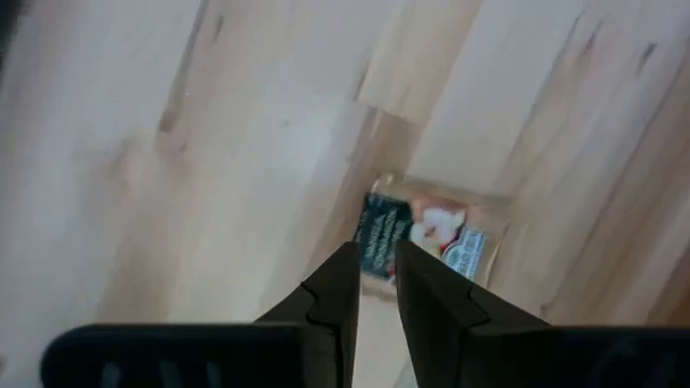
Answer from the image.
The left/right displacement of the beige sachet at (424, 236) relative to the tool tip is 2.9 centimeters to the right.
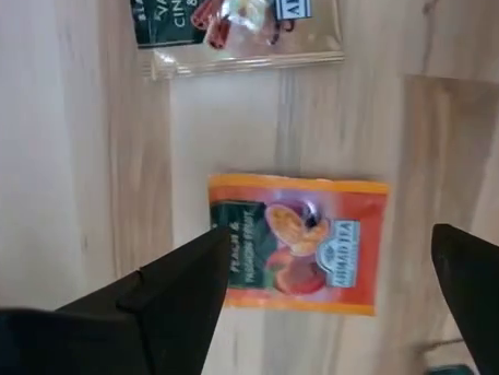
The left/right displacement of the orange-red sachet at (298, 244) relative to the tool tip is 1.1 centimeters to the left.
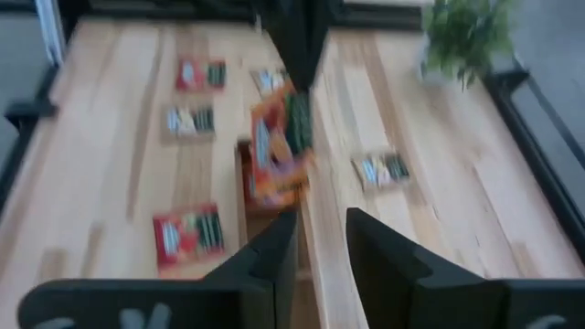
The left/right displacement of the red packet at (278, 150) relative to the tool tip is 2.0 centimeters to the left.
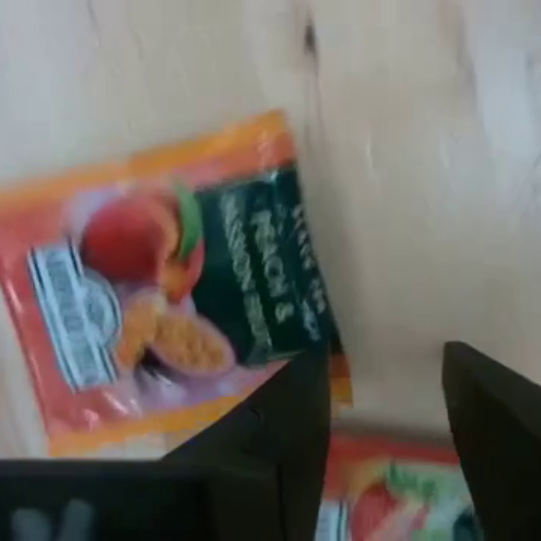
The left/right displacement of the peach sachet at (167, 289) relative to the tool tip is 5.0 centimeters to the left.
